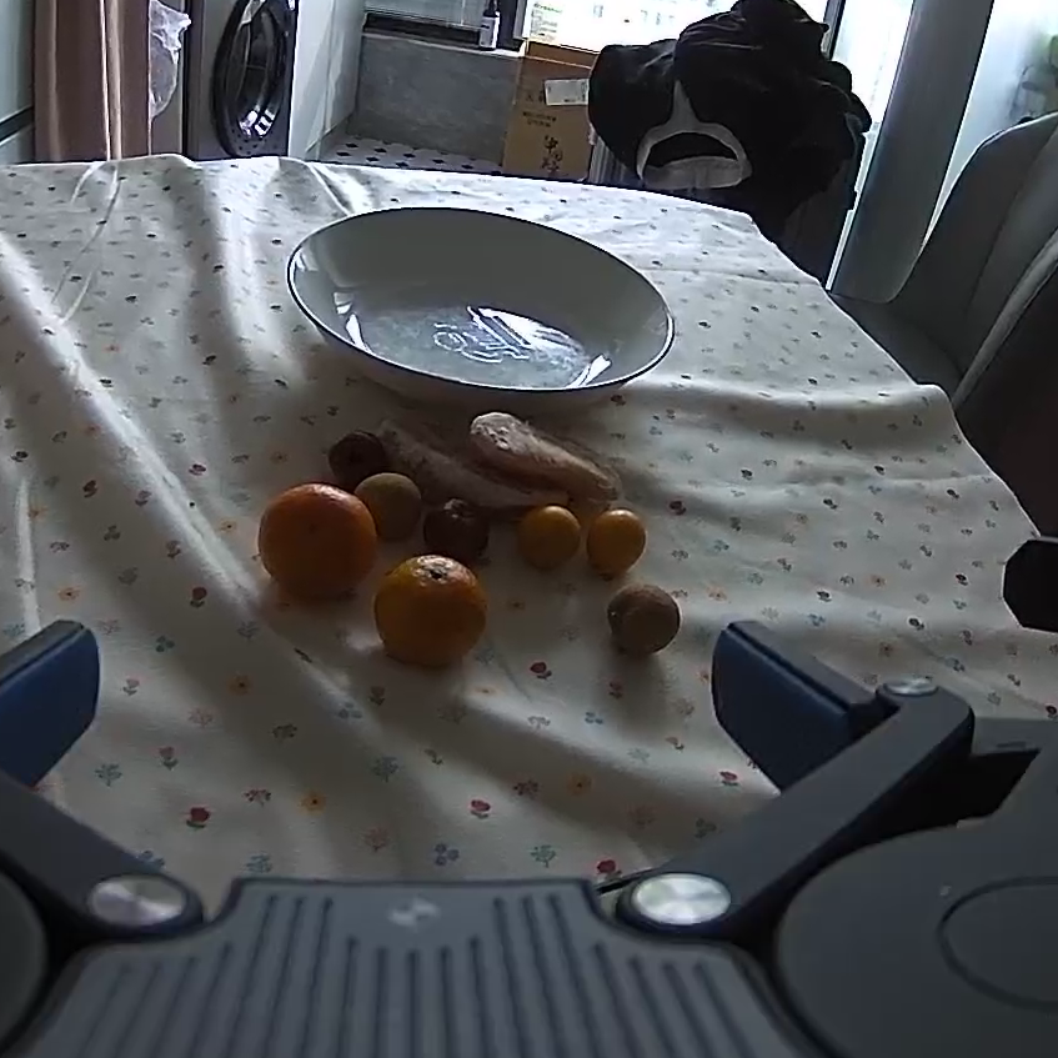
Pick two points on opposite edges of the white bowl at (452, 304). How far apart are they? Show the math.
Real size ≈ 20.4 cm
Edge pixels: (289, 286), (673, 330)
Size in pixels = √((673 - 289)² + (330 - 286)²) = 387 px
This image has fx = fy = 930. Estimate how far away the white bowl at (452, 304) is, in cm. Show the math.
Distance = focal length · real size / size in pixels = 930 · 20.4 / 387 = 49.0 cm
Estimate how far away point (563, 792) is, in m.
0.281
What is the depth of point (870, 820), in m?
0.068
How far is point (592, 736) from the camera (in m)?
0.300
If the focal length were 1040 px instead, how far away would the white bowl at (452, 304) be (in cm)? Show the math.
Distance = focal length · real size / size in pixels = 1040 · 20.4 / 387 = 54.8 cm
